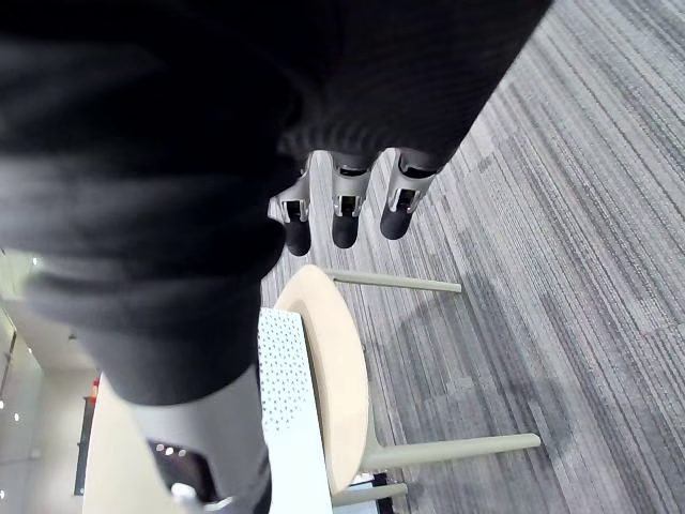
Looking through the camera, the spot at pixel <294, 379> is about 51 cm away.
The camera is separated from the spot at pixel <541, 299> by 65 cm.
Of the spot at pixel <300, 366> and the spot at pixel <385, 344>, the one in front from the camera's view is the spot at pixel <300, 366>.
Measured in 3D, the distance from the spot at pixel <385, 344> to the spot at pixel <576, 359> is 56 cm.
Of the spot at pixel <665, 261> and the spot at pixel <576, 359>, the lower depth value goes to the spot at pixel <665, 261>.
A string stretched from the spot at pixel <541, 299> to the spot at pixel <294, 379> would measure 51 cm.
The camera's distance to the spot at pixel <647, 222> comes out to 51 cm.
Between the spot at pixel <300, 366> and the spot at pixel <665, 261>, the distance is 59 cm.
